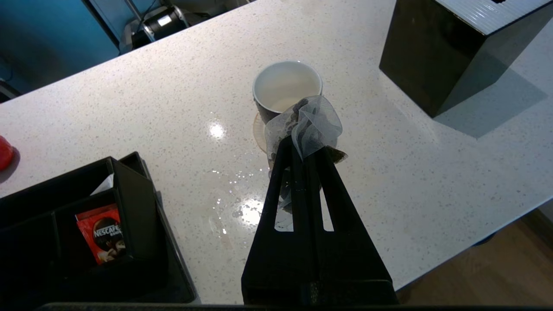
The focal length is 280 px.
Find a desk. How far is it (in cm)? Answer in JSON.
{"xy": [173, 107], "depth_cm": 48.9}
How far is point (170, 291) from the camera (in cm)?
34.8
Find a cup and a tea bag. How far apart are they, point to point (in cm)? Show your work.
Cup: at (287, 88), depth ≈ 38.5 cm
Tea bag: at (309, 123), depth ≈ 13.0 cm
Offset across the image ≈ 7.9 cm
Depth offset = 38.5 - 13.0 = 25.5 cm
Distance = √(offset across the image² + depth offset²) = √(7.9² + 25.5²) = 26.7 cm
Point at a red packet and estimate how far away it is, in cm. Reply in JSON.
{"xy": [101, 233], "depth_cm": 33.6}
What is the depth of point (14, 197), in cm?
32.8
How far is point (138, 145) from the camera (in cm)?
45.8
